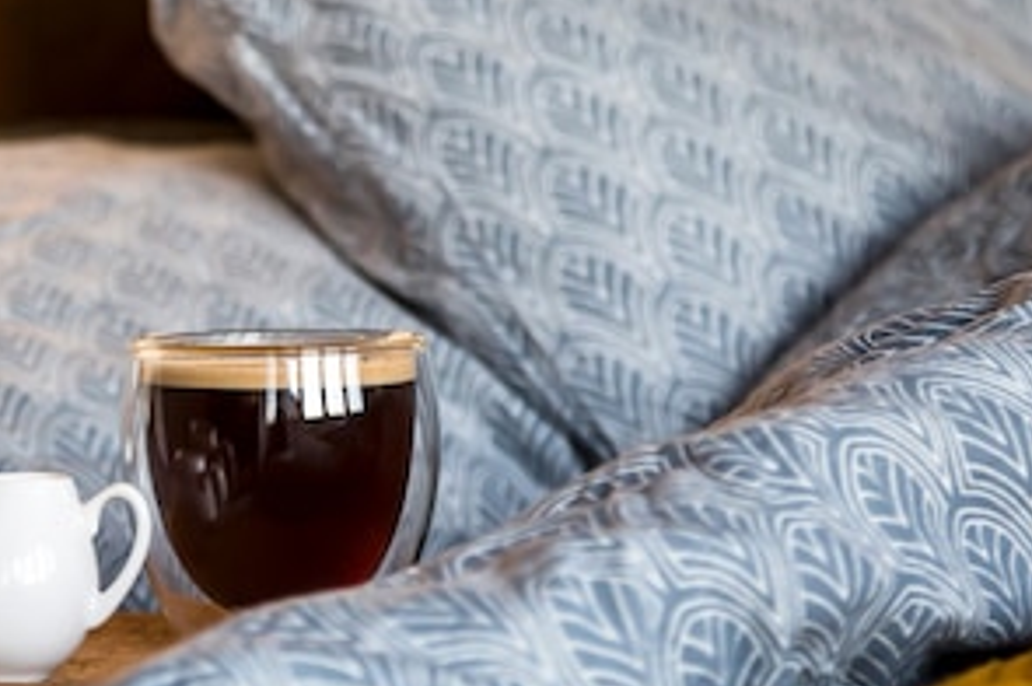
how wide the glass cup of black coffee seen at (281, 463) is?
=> around 9 centimetres
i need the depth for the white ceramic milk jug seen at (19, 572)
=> around 130 centimetres
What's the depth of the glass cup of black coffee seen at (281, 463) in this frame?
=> around 136 centimetres
